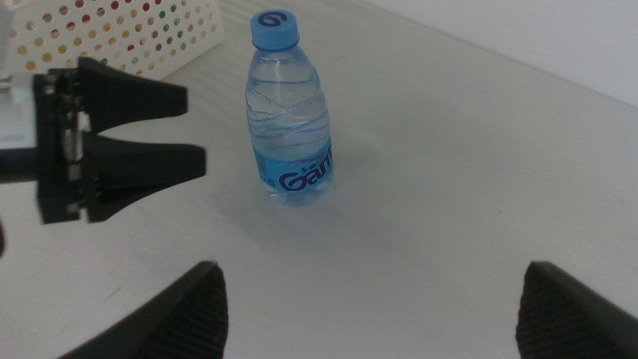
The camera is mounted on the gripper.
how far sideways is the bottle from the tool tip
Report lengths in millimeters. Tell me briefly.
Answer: 51 millimeters left.
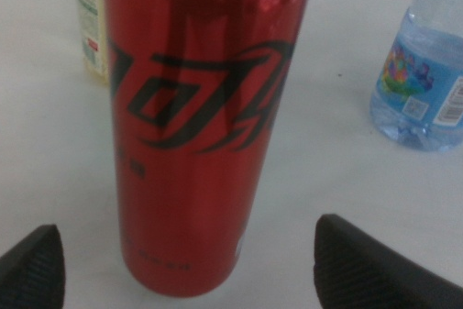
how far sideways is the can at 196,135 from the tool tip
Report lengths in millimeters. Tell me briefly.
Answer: 2 millimeters right.
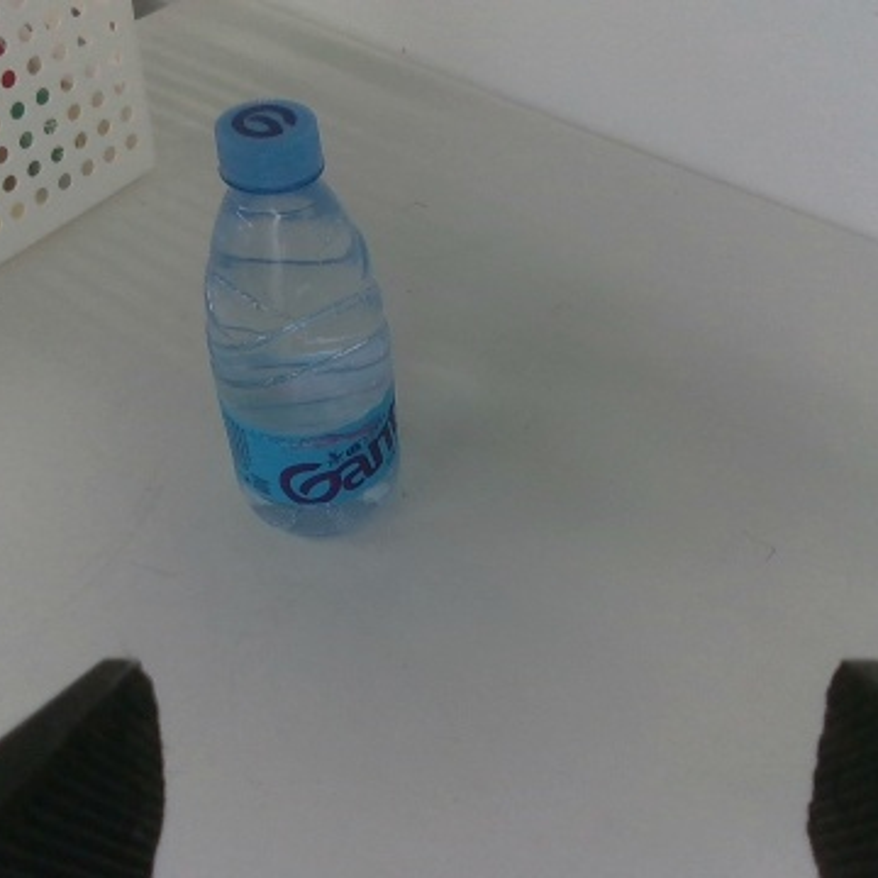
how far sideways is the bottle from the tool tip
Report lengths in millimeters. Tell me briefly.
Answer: 50 millimeters left.
